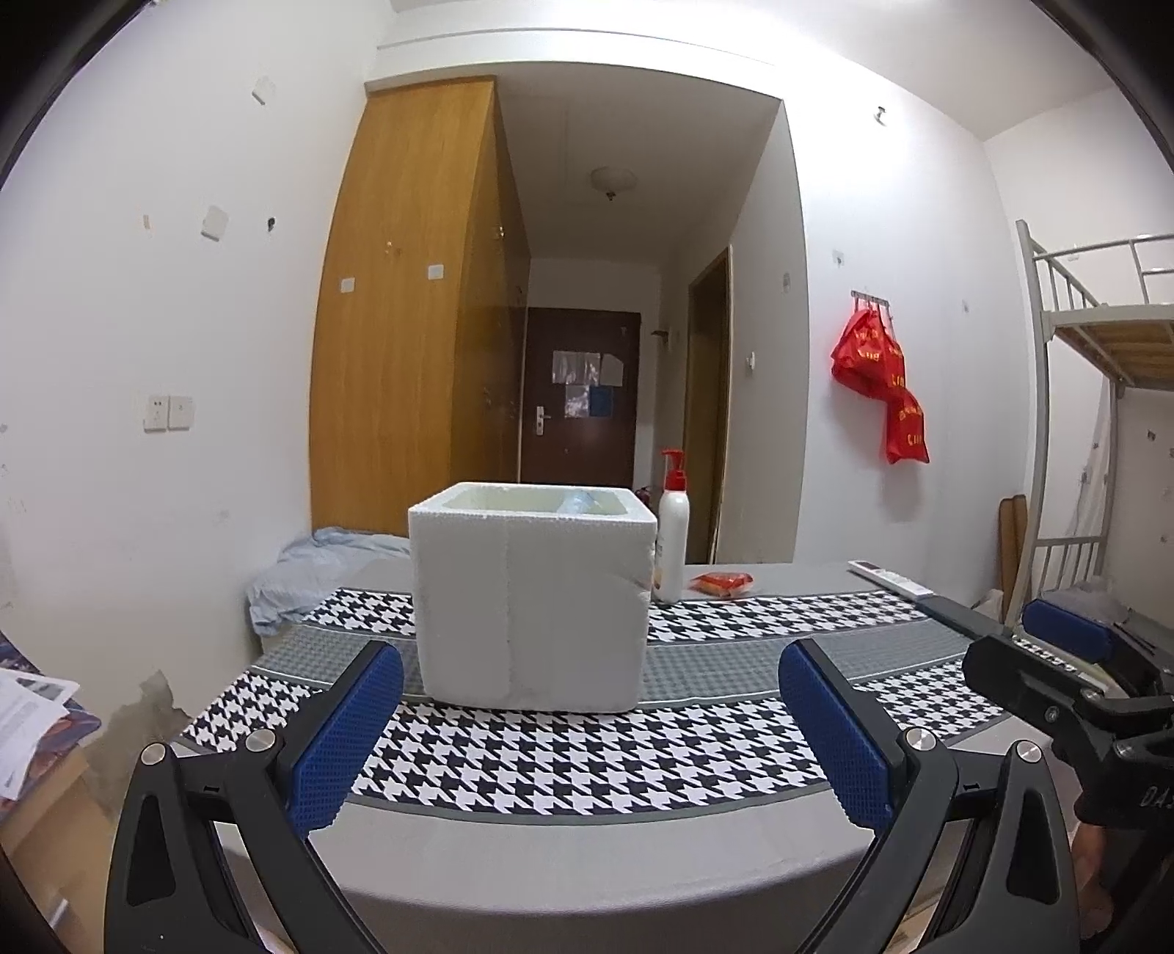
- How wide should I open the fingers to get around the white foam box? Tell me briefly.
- About 17.5 cm across.
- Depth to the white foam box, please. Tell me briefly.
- The depth is 31.7 cm.
